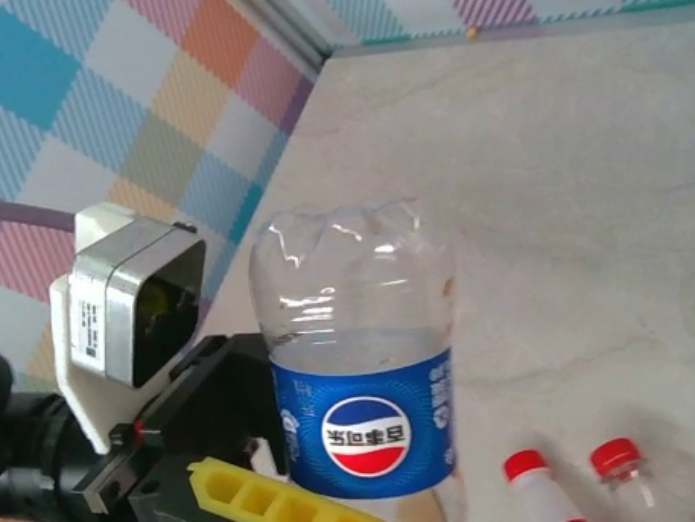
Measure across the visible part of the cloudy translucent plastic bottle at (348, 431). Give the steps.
Real size ~ 5.3 cm
Edge pixels: (286, 438), (452, 421)
Apparent size = sqrt((452 - 286)**2 + (438 - 421)**2) = 167 px
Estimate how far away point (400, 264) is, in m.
0.17
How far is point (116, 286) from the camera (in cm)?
17.2
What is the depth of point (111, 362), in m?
0.18
